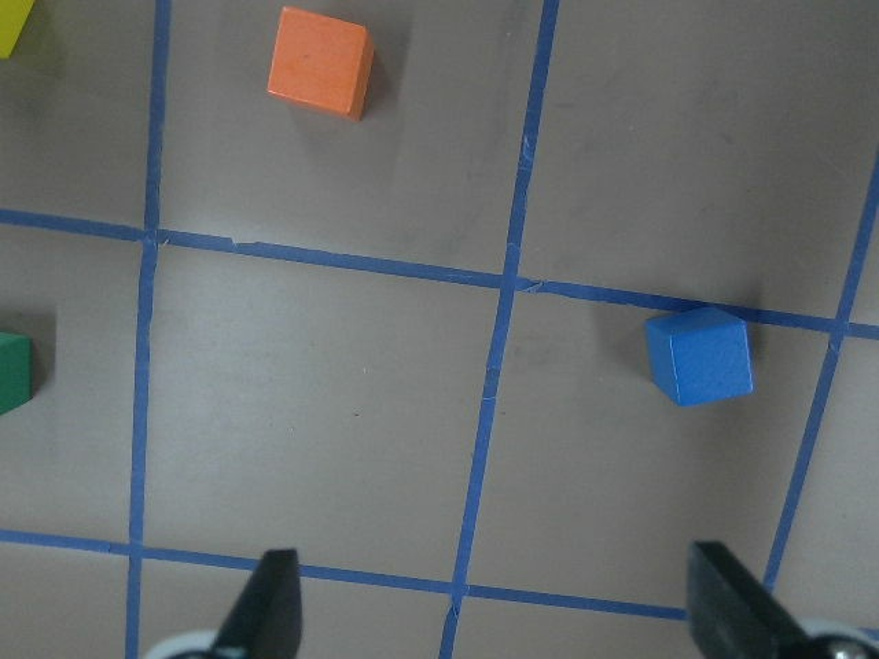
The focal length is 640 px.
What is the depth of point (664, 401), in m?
0.46
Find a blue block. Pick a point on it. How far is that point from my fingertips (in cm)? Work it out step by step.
Where the fingertips would meet: pixel (489, 559), depth ≈ 16.0 cm
Blue block: pixel (701, 356), depth ≈ 40.2 cm
Forward = object depth - fingertip depth = 40.2 - 16.0 = 24.2 cm
Right of the fingertips ≈ 15.1 cm
Down from the fingertips ≈ -4.1 cm
Distance = √(forward² + right² + down²) = √(24.2² + 15.1² + (-4.1)²) = 28.8 cm
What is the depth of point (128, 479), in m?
0.47
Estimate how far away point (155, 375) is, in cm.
45.3
